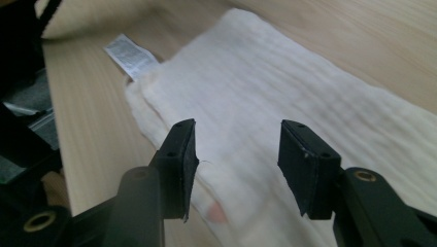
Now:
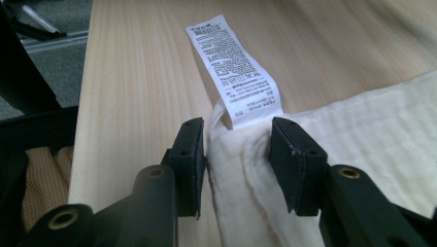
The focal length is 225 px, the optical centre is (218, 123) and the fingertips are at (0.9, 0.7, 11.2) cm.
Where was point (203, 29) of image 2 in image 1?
[114, 45]
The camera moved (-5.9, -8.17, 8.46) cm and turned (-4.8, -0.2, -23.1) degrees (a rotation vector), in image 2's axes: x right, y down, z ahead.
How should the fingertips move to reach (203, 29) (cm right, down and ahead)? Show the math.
Match in image 1: (114, 45)
Lens distortion: small
Without the rotation = (114, 45) rotated by (4.8, 0.2, 23.1) degrees = (155, -13)
Disparity in x = 155 − 203 = -48 px
Pixels from centre = 155 − 218 = -63 px
Depth = (focal length × move right − pixels from centre × move ahead) / disparity = (225 × (-5.9) − (-63) × 8.46) / (-48) = (-1327.5 − (-532.98)) / (-48) = -794.52 / (-48) = 16.6 cm
Right of the camera = (x − centre x) × depth / focal length = (203 − 218) × 16.6 / 225 = -1.1 cm
Down from the camera = (y − centre y) × depth / focal length = (29 − 123) × 16.6 / 225 = -6.9 cm
From the fingertips = (right, down, depth) − fingertips = (-1.1, -6.9, 16.6) − (0.9, 0.7, 11.2) = (-2.0, -7.6, 5.4) cm
Between the fingers? no
